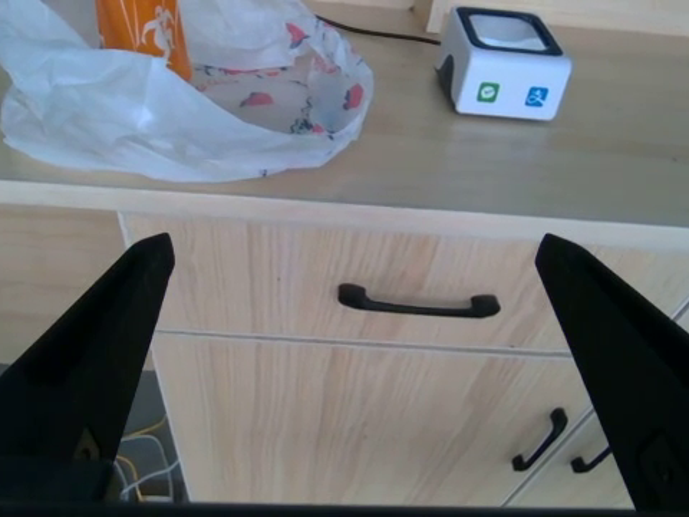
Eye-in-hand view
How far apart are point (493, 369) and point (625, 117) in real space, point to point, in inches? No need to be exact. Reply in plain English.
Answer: That's roughly 12 in.
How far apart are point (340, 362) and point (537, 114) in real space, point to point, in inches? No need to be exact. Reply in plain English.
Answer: That's roughly 12 in.
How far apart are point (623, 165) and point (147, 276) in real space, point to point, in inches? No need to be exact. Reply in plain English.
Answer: That's roughly 17 in.
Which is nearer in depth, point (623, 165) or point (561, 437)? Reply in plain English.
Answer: Point (623, 165) is nearer the lens.
